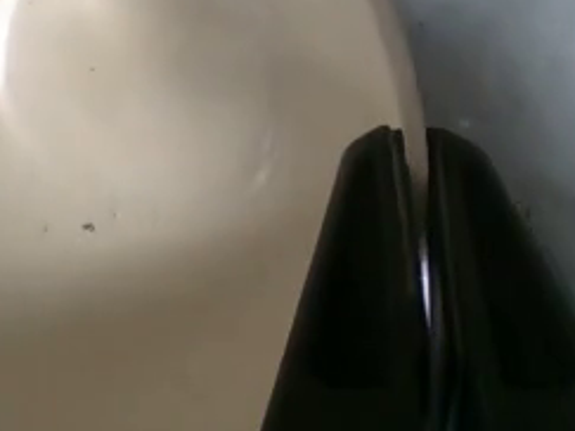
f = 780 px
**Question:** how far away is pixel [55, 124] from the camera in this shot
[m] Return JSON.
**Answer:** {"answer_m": 0.195}

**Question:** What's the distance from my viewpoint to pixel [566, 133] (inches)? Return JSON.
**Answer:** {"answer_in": 25.6}

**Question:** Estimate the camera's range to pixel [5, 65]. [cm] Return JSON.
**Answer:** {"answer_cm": 19.1}

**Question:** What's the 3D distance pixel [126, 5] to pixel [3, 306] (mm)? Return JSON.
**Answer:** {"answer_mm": 78}

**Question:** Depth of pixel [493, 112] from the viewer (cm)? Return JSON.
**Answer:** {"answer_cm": 66.5}

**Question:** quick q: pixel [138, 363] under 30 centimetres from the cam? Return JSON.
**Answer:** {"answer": true}

